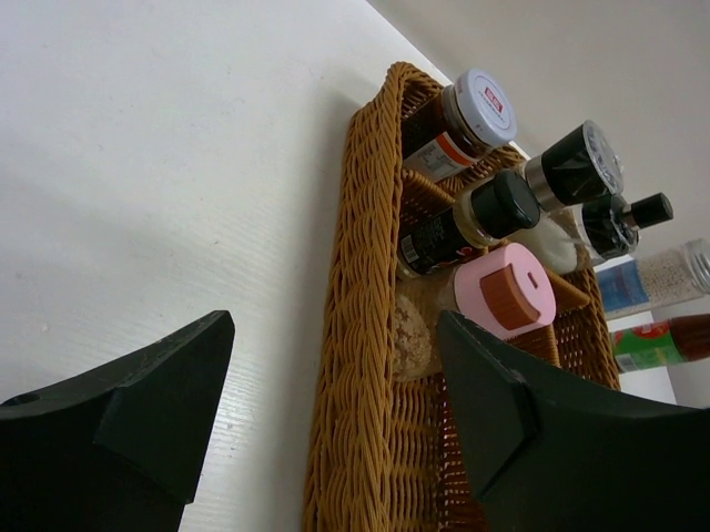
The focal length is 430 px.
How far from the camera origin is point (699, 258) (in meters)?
0.43

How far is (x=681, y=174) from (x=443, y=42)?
435mm

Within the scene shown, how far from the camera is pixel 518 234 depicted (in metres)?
0.43

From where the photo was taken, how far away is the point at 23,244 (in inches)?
7.41

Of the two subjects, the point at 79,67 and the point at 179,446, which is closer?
the point at 179,446

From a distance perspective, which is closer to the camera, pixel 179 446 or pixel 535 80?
pixel 179 446

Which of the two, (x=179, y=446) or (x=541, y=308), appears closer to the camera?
(x=179, y=446)

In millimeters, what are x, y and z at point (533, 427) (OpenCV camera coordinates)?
(32, 26, 73)

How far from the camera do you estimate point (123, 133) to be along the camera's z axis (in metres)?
0.24

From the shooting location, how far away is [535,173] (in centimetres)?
35.1

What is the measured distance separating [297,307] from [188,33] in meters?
0.20

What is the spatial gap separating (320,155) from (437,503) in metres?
0.26

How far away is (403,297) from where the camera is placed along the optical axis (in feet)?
1.00

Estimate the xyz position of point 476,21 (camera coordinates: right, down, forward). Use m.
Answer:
(0.155, -0.300, 0.513)

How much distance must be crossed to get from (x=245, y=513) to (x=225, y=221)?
0.16m

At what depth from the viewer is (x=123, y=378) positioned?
0.283 ft

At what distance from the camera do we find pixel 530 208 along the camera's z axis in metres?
0.27

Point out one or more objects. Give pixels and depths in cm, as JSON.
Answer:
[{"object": "pink-capped jar", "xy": [505, 295], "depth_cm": 21.5}, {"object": "brown wicker divided tray", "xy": [359, 333], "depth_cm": 23.8}]
